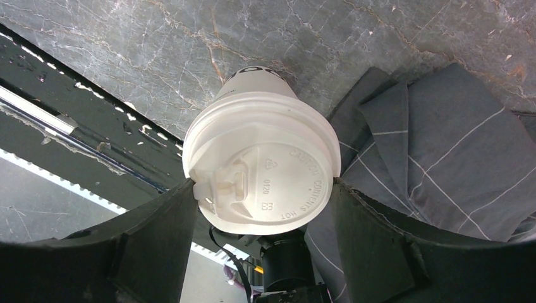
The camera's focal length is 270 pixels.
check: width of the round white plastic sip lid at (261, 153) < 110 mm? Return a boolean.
true

